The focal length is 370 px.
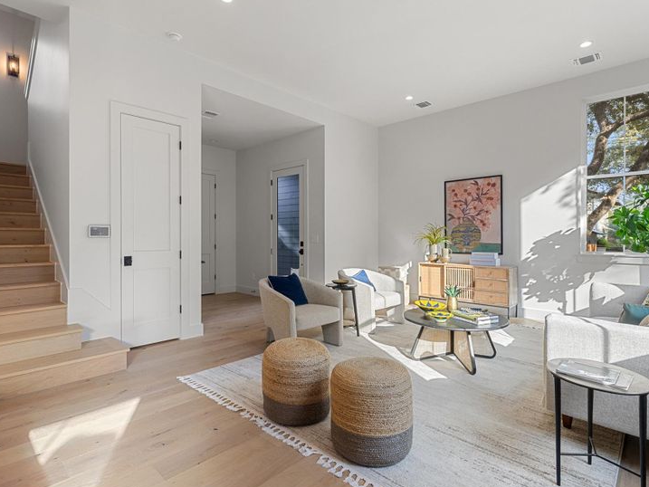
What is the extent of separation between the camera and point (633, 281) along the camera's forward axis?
4.50 m

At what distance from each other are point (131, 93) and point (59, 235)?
1.61 m

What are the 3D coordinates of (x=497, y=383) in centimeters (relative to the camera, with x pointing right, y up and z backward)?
(138, -111, -299)

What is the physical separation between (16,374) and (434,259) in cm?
513

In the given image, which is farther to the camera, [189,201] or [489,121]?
[489,121]

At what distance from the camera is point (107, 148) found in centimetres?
361

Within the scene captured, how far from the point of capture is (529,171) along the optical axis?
5.26 metres

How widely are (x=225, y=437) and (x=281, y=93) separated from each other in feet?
14.7

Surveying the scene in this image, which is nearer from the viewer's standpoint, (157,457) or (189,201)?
(157,457)

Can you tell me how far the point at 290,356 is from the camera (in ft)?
7.68

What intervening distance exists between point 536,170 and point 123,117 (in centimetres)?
524

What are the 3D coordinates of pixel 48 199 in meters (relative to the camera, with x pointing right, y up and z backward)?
(-3.11, 0.50, -4.15)

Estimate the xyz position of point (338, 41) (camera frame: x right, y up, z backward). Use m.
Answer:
(0.16, 2.18, -3.94)

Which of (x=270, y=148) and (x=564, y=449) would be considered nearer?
(x=564, y=449)

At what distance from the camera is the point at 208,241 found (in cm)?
734

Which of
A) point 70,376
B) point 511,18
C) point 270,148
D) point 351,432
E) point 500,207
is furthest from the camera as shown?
point 270,148

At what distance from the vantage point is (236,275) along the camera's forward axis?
773 centimetres

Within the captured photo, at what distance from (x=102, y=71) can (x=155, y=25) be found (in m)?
0.69

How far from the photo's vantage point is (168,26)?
3.69 meters

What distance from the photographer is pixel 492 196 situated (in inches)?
220

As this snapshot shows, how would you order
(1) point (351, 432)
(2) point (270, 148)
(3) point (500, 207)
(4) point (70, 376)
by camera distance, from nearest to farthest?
(1) point (351, 432) < (4) point (70, 376) < (3) point (500, 207) < (2) point (270, 148)

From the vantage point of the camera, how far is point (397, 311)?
16.5 feet

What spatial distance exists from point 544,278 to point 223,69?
200 inches
